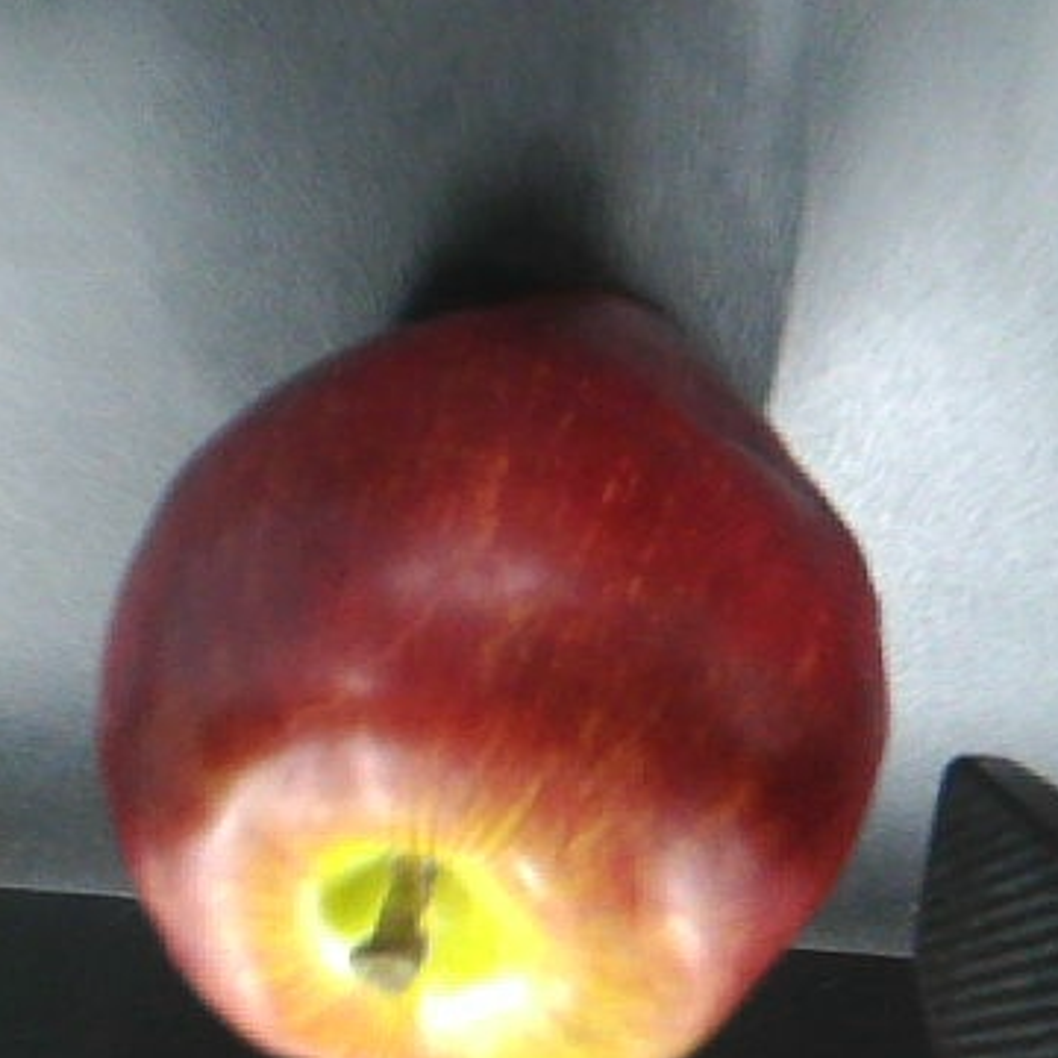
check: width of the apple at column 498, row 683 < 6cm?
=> no
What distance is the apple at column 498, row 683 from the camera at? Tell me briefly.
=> The apple at column 498, row 683 is at a depth of 115mm.
